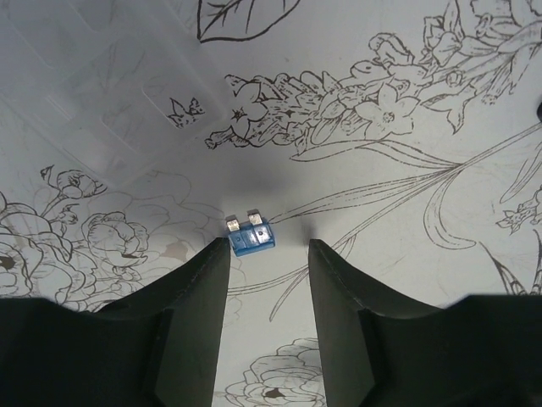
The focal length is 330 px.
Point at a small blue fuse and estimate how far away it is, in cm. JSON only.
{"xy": [251, 236], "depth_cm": 14.9}
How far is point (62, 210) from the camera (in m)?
0.136
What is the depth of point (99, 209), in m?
0.136
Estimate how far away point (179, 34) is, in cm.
10.0
